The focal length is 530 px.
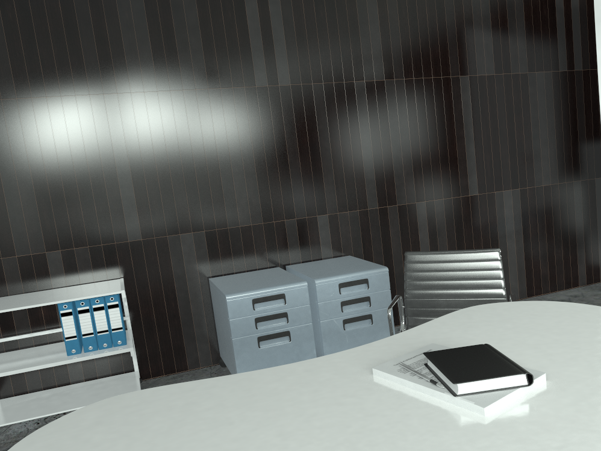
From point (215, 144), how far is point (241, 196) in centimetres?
37

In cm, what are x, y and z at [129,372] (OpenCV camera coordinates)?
(-106, 91, 332)

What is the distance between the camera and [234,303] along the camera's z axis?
2887mm

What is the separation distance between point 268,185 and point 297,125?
1.44 ft

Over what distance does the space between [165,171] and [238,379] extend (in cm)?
220

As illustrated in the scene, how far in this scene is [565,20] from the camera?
13.8 ft

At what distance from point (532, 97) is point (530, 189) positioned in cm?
71

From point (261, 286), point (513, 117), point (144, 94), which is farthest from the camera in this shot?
point (513, 117)

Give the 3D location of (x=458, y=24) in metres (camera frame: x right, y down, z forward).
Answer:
(1.15, -1.46, 3.89)

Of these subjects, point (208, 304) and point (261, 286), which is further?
point (208, 304)

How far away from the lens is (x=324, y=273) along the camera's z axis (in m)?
3.19

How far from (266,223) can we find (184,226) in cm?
53

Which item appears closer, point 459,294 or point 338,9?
point 459,294

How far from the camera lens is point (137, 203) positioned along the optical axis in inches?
127

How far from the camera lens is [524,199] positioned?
4.17 m

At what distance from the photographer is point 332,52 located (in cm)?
358

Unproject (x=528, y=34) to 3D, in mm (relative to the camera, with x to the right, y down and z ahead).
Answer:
(1746, -1467, 4091)

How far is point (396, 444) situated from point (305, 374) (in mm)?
380

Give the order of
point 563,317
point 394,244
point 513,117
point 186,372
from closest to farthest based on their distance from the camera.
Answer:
1. point 563,317
2. point 186,372
3. point 394,244
4. point 513,117

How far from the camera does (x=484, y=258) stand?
8.41 feet

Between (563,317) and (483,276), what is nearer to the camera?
(563,317)

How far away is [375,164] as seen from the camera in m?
3.73

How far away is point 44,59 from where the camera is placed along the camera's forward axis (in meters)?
3.02
